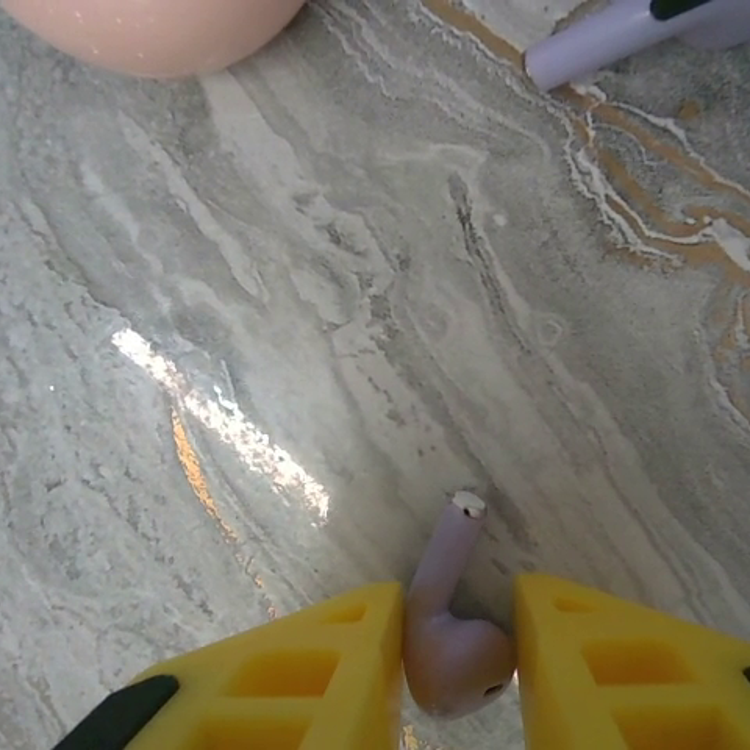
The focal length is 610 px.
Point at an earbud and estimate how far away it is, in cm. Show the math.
Position in the image: (458, 660)
Opposite edges: (433, 533), (470, 712)
Apparent size = √((470 − 433)² + (712 − 533)²) = 183 px
Real size ≈ 2.7 cm
Distance from the camera = focal length × real size ÷ apparent size = 610 × 2.7 ÷ 183 = 9.0 cm
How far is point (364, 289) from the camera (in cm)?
8.9
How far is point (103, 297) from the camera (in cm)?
9.4
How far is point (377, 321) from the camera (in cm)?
9.0
